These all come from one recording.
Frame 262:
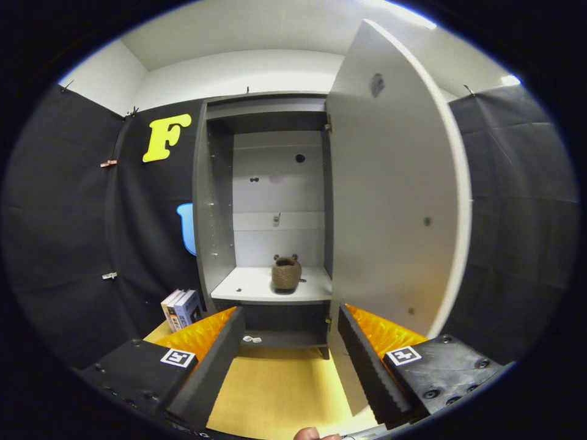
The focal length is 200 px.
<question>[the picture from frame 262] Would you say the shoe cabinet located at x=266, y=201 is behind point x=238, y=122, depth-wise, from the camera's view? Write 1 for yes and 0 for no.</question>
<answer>1</answer>
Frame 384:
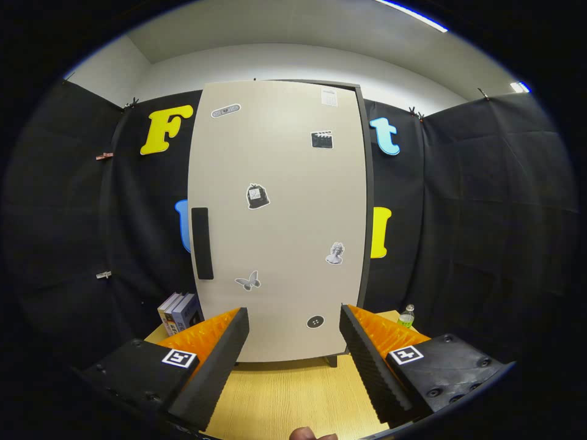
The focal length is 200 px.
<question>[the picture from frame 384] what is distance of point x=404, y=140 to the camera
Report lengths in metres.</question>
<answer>0.993 m</answer>
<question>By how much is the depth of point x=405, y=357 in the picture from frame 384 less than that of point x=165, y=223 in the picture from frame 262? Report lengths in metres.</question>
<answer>0.798 m</answer>
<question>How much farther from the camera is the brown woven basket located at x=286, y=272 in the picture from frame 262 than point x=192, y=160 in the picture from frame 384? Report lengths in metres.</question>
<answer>0.176 m</answer>
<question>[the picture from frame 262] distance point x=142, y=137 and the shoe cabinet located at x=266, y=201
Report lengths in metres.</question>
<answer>0.916 m</answer>
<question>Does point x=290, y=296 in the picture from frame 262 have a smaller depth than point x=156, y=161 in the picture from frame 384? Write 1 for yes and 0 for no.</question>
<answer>1</answer>
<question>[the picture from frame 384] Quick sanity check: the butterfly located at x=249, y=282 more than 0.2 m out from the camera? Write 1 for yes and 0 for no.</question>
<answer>1</answer>
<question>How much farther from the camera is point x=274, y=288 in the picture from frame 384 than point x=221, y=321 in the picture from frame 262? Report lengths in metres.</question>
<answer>0.261 m</answer>
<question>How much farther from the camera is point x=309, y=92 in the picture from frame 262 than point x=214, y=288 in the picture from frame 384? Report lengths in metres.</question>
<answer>0.105 m</answer>
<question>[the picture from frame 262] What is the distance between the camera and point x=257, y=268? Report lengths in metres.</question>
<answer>0.713 m</answer>
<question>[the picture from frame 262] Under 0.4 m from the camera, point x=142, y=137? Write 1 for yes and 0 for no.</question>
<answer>0</answer>
